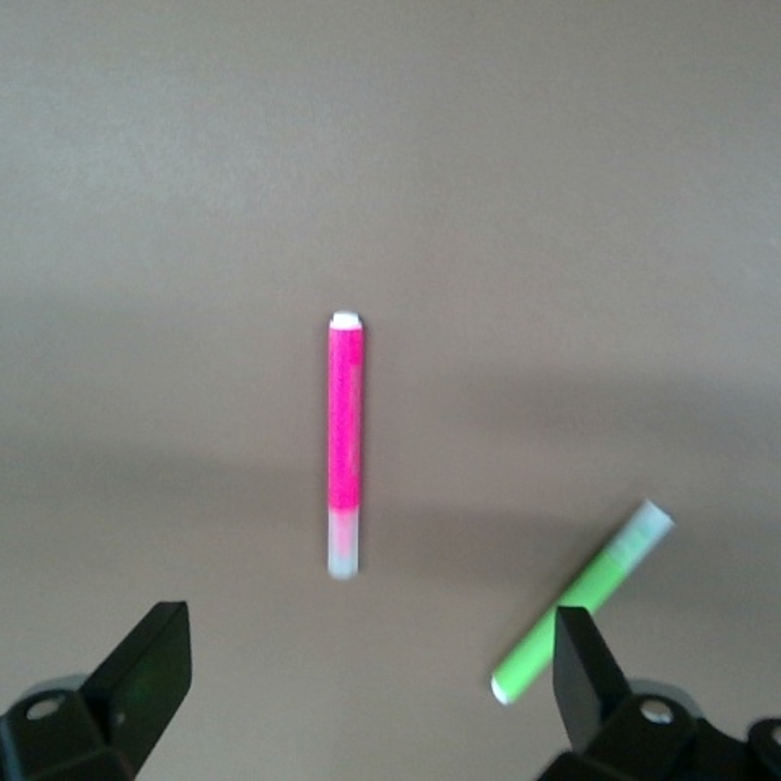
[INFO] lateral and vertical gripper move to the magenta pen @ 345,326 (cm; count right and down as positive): [-2.3, -7.5]
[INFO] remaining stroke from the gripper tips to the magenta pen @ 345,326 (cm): 14.6
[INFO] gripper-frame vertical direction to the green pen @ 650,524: down
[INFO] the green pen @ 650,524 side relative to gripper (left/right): right
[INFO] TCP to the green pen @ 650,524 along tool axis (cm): 15.1
